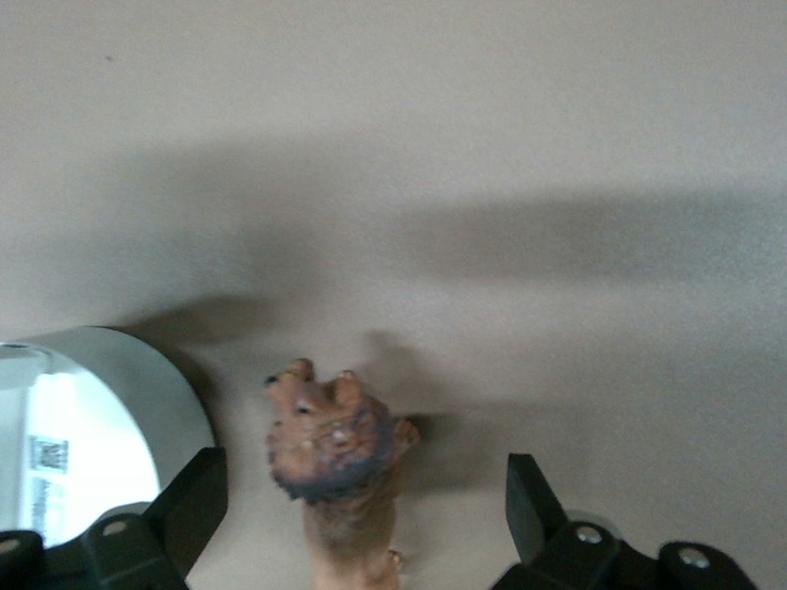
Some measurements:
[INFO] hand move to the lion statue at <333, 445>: Left: 0.2 inches / up: 1.2 inches / back: 1.7 inches
